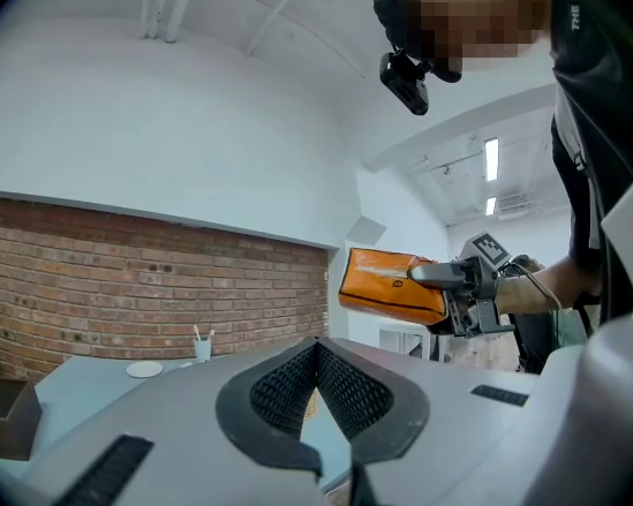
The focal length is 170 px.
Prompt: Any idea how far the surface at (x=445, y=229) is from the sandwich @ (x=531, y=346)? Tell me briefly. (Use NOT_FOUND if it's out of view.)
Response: NOT_FOUND

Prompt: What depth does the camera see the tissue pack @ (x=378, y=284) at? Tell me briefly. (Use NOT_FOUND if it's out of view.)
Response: Roughly 22.8 cm.

